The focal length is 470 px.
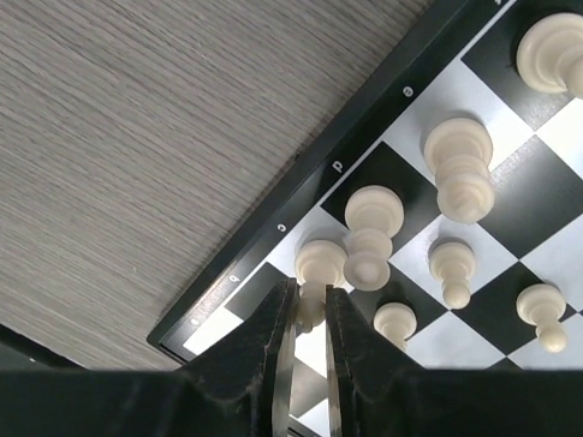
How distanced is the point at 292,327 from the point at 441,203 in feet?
0.18

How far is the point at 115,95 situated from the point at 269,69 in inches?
2.31

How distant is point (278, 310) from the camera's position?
0.12 metres

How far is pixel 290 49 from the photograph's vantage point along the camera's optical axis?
0.508 feet

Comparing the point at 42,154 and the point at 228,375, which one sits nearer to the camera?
the point at 228,375

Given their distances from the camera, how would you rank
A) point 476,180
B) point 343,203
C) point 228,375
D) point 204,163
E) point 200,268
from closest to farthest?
point 228,375, point 476,180, point 343,203, point 204,163, point 200,268

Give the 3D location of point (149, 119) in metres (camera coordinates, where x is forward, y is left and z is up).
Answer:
(0.177, 0.052, 0.036)

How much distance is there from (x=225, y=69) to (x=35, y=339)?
0.18 meters

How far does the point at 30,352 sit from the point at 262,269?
0.536ft

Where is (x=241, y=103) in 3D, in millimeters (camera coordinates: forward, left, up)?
(167, 17, 40)

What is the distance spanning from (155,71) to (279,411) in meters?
0.12

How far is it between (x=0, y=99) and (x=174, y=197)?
0.07 meters

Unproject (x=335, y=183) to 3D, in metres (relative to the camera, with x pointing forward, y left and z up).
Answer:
(0.155, -0.015, 0.012)

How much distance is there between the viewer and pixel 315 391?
0.676 ft

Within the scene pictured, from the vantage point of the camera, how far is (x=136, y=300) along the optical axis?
22.4 cm

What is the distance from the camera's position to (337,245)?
0.539 feet

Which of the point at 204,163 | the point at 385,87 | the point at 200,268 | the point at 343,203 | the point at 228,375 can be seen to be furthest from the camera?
the point at 200,268

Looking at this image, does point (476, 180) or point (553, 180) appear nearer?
point (476, 180)

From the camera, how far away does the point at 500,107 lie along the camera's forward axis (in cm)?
13.3

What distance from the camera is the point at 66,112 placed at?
0.600 ft

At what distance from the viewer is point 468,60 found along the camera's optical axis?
129 mm

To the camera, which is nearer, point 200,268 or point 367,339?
point 367,339

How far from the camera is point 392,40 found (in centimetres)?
14.7
